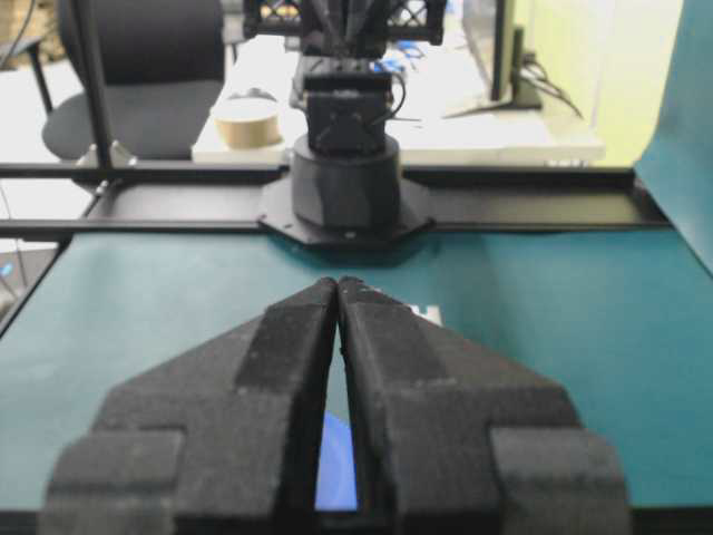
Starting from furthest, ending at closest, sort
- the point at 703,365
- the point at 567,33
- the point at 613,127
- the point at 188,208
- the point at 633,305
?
1. the point at 567,33
2. the point at 613,127
3. the point at 188,208
4. the point at 633,305
5. the point at 703,365

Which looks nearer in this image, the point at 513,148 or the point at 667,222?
the point at 667,222

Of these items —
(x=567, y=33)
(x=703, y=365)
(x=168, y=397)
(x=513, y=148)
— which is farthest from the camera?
(x=567, y=33)

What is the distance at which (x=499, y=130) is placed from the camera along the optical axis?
1.16 metres

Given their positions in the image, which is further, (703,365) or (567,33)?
(567,33)

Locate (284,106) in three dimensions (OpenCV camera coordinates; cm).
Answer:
(-11.6, -29.6, 125.0)

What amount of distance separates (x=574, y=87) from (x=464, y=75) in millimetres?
329

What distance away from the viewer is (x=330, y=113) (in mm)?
688

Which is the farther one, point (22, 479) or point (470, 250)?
point (470, 250)

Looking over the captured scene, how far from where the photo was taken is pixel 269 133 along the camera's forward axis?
42.74 inches

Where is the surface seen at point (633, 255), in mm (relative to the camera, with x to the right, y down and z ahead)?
(305, -24, 784)

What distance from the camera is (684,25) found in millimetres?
764

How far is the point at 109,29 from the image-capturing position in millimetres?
2017

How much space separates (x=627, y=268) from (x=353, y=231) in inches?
11.44

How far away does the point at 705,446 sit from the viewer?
1.782ft

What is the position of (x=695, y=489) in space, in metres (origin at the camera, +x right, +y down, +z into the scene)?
(0.241, 0.149, 0.508)

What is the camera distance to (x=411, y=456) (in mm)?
77

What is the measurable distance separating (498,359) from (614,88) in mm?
1425

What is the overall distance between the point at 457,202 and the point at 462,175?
0.208ft

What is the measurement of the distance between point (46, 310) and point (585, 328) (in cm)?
50.2

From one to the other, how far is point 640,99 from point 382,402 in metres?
1.35

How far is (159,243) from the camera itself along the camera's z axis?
79.5 cm

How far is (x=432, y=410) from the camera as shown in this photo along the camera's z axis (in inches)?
3.35
